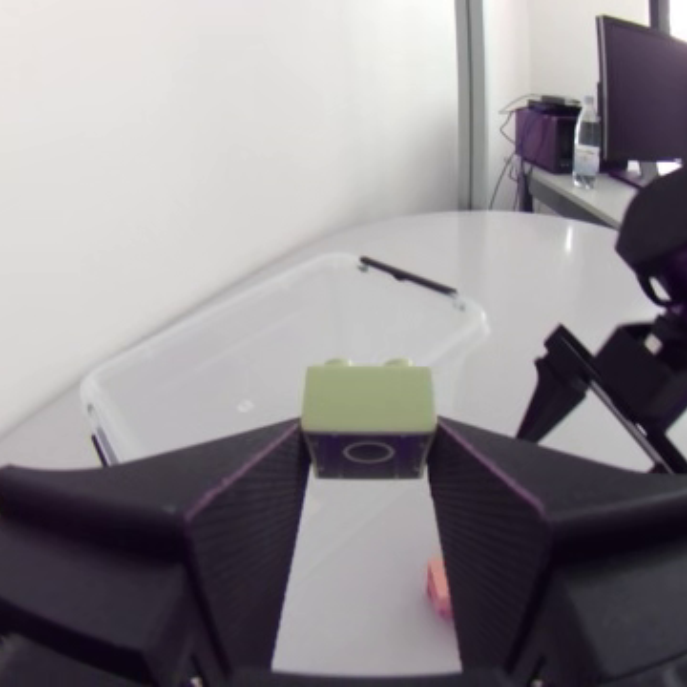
**Question:** Edge to edge, how wide is the lime-green studded plastic duplo brick at pixel (369, 405)?
**Answer:** 2.9 cm

**Question:** Where along the depth axis is the lime-green studded plastic duplo brick at pixel (369, 405), counting from the camera?
**Answer:** 9.3 cm

